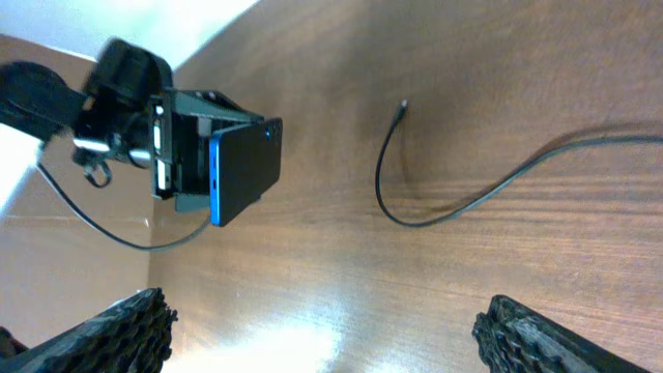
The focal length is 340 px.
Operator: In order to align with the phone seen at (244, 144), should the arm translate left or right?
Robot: Left
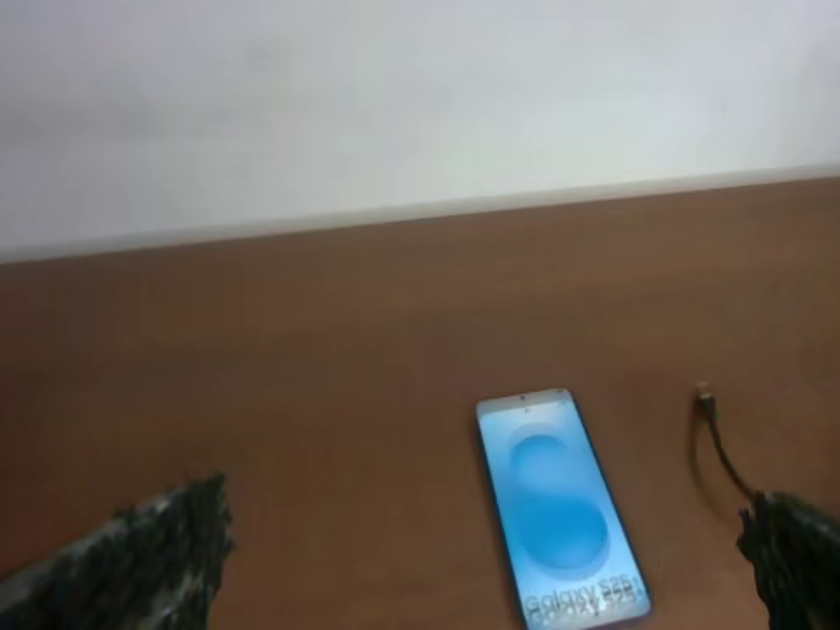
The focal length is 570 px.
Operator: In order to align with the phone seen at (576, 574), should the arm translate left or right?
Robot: Right
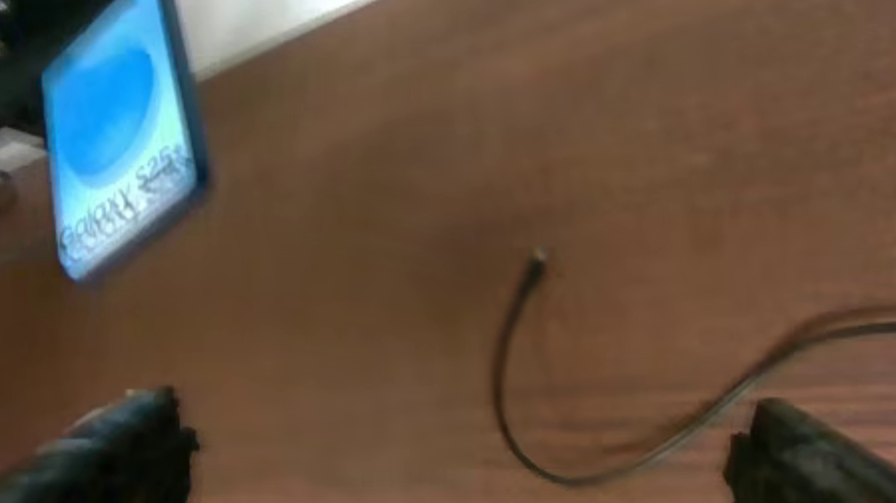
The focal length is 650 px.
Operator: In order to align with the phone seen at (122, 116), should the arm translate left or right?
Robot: Left
